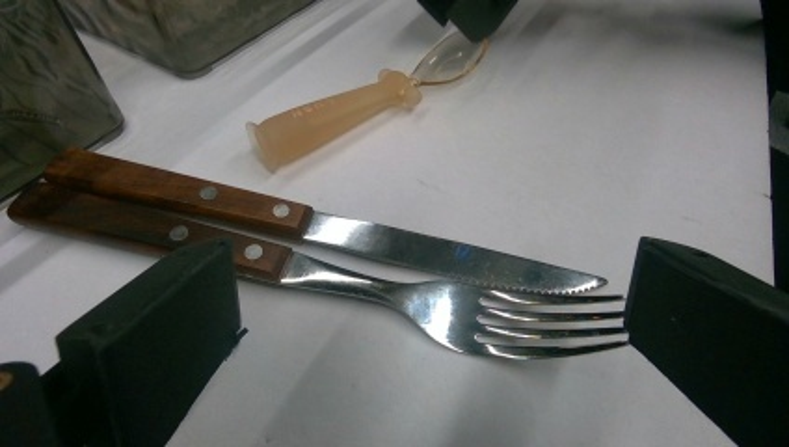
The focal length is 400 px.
1. Sanity check: how long is the knife handle near (105, 176) really?
About 9.7 cm.
2. Looking at this photo, what's the depth of the knife handle near (105, 176)?
About 14.3 cm.
3. How far away from the viewer does the fork near (486, 321) sit?
About 13.0 cm.
